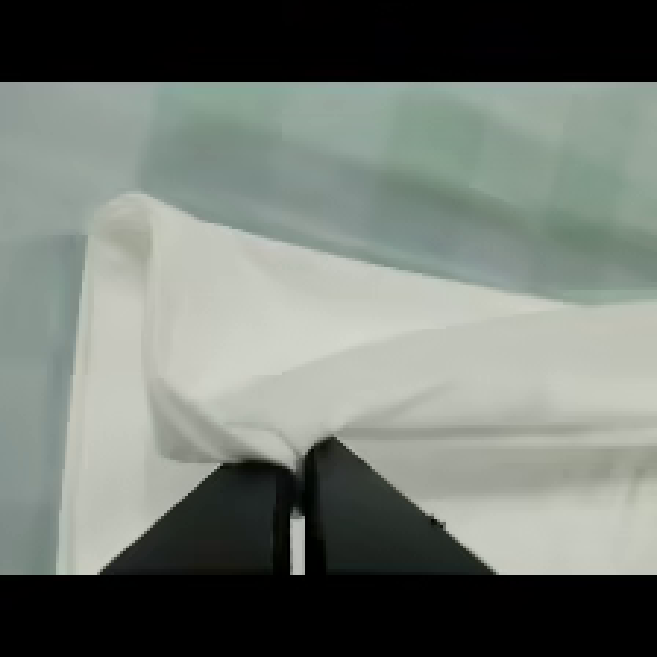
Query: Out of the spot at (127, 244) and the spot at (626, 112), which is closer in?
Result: The spot at (127, 244).
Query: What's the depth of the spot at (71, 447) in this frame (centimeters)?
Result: About 19.5 cm.
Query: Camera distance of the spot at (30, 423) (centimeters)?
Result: About 19.2 cm.
